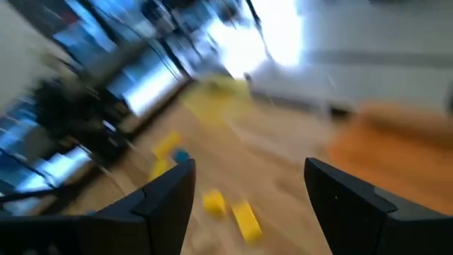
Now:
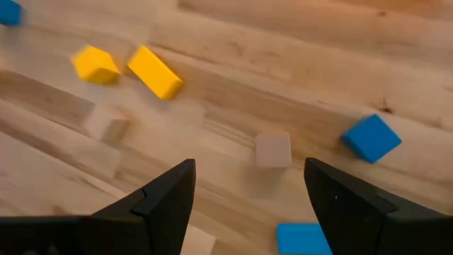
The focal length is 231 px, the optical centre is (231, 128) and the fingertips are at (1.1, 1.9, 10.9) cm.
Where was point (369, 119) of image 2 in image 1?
out of view
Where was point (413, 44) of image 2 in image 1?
out of view
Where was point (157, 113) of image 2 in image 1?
[239, 252]
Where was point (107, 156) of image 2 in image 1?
out of view
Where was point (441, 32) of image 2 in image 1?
out of view
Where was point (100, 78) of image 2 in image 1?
[213, 213]
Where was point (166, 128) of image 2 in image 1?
out of view
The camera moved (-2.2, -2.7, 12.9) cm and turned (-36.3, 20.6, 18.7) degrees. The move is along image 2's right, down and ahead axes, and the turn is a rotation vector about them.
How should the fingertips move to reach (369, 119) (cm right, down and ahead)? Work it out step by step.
In image 1: out of view, so can't triangulate
Depth by eye ≈ 18.6 cm
Right of the camera = (x - centre x) × depth / focal length = (369 - 231) × 18.6 / 231 = 11.1 cm
Down from the camera = (y - centre y) × depth / focal length = (119 - 128) × 18.6 / 231 = -0.7 cm
From the fingertips = (right, down, depth) - fingertips = (11.1, -0.7, 18.6) - (1.1, 1.9, 10.9) = (10.0, -2.6, 7.7) cm
If I closed now, would that point be between the fingertips? no
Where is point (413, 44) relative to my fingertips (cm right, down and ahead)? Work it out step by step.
In image 1: out of view, so can't triangulate
Depth by eye ≈ 20.4 cm
Right of the camera ≈ 16.3 cm
Down from the camera ≈ -7.5 cm
From the fingertips = (right, down, depth) - fingertips = (16.3, -7.5, 20.4) - (1.1, 1.9, 10.9) = (15.2, -9.4, 9.5) cm
If I closed now, would that point be between the fingertips? no
